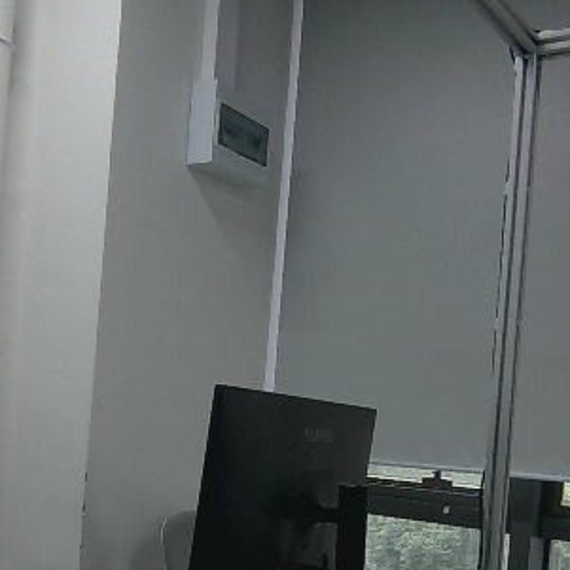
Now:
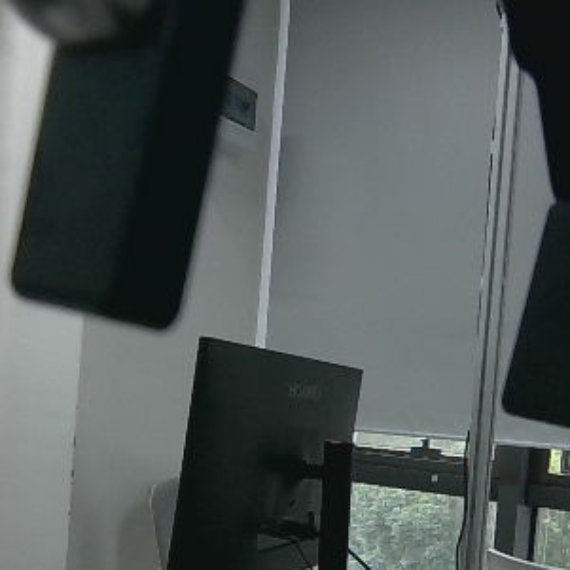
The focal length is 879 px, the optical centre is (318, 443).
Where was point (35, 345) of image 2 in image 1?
[47, 380]
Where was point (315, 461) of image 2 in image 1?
[329, 504]
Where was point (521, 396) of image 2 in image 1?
moved
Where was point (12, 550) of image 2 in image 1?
out of view
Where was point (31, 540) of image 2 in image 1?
out of view
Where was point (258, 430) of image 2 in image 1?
[272, 475]
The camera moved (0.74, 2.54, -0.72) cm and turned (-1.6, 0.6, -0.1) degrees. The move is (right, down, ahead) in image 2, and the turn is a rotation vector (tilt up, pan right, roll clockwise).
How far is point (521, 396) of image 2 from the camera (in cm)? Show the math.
In image 1: it moved, so can't triangulate
Depth ≈ 17.8 cm
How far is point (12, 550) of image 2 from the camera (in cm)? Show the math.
In image 1: out of view, so can't triangulate
Depth ≈ 228.5 cm
